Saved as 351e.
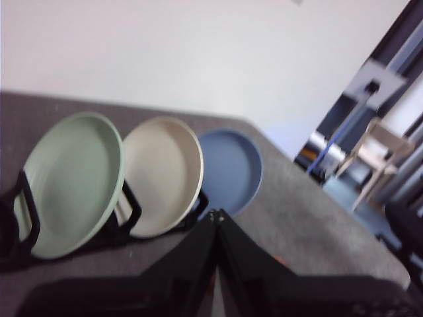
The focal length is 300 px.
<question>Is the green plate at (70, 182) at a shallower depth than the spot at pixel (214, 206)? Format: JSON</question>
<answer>{"result": true}</answer>
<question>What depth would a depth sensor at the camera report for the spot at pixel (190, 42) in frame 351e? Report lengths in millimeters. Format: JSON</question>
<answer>{"result_mm": 836}</answer>
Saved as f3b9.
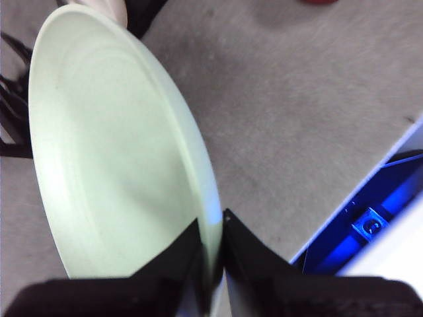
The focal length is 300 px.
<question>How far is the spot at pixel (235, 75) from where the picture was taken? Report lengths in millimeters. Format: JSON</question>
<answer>{"result_mm": 363}</answer>
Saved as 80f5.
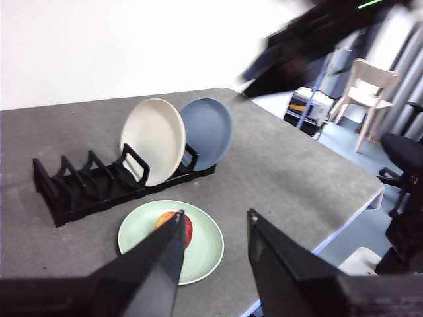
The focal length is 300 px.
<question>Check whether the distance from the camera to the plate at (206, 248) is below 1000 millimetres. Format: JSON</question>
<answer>{"result": true}</answer>
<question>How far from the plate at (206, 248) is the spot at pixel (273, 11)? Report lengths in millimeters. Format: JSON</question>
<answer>{"result_mm": 1123}</answer>
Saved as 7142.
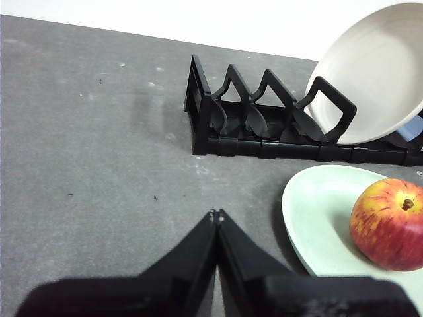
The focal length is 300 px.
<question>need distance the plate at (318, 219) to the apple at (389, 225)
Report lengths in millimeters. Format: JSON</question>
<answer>{"result_mm": 75}</answer>
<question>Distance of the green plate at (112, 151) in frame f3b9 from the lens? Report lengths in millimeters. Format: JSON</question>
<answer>{"result_mm": 208}</answer>
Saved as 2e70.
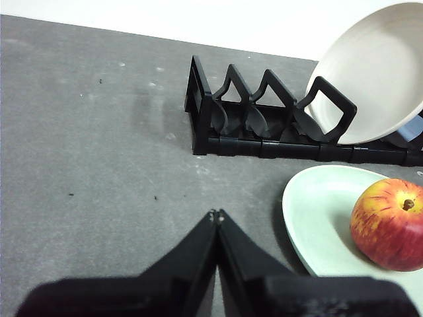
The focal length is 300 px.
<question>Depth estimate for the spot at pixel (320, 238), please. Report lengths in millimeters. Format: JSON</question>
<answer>{"result_mm": 279}</answer>
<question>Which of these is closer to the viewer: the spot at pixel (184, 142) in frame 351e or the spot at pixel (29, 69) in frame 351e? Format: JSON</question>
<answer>{"result": "spot at pixel (184, 142) in frame 351e"}</answer>
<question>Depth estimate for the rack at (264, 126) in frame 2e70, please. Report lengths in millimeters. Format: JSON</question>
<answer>{"result_mm": 386}</answer>
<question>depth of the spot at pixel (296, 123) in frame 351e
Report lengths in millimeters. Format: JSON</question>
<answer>{"result_mm": 1507}</answer>
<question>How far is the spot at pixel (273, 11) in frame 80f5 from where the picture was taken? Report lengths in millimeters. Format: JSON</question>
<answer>{"result_mm": 1313}</answer>
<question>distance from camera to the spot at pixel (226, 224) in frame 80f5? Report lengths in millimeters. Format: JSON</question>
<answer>{"result_mm": 672}</answer>
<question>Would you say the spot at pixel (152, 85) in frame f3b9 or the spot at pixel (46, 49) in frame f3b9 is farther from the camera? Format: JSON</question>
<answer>{"result": "spot at pixel (46, 49) in frame f3b9"}</answer>
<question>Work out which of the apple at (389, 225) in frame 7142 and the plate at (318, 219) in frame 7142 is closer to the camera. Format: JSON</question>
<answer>{"result": "apple"}</answer>
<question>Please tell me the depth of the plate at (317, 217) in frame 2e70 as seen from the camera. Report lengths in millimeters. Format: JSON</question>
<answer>{"result_mm": 301}</answer>
